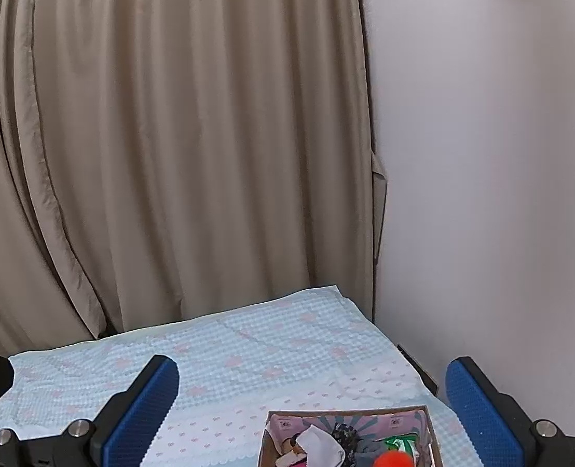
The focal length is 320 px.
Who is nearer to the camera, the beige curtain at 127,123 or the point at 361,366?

the point at 361,366

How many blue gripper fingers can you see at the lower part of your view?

There are two blue gripper fingers.

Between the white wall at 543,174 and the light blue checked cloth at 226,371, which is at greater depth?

the light blue checked cloth

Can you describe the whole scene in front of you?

A long beige curtain hangs behind a surface covered with a light blue checked cloth, and a plain pale wall stands on the right. At the bottom, between your blue gripper fingers, is an open container holding a mix of white, dark, green and red items.

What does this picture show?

It shows a pale blue checked cloth covering a flat surface beside a long beige curtain and a plain pale wall, with an open container of assorted items at the bottom.

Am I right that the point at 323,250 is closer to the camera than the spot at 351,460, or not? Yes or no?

no

